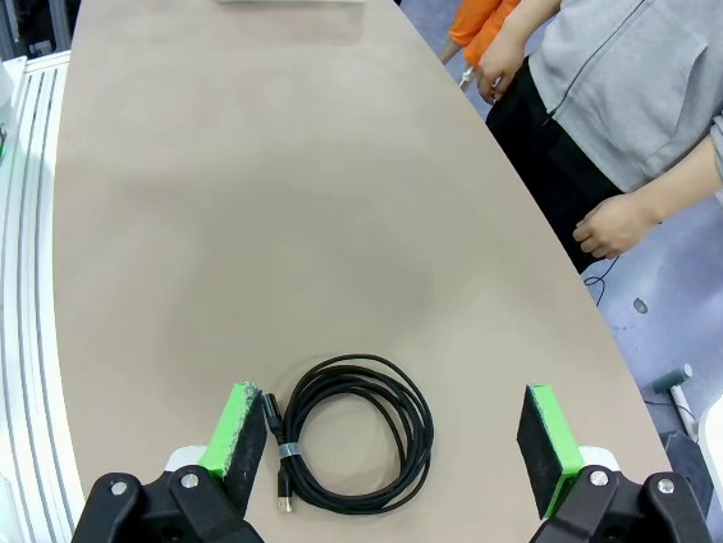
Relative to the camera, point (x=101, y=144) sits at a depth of forty-nine centimetres.
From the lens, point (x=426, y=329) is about forty-six centimetres away.
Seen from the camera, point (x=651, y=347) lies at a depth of one hundred sixty-six centimetres.
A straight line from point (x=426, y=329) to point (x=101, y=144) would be forty-four centimetres long.
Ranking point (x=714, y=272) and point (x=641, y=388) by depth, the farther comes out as point (x=714, y=272).
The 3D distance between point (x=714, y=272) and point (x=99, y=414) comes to two hundred seventy-eight centimetres.
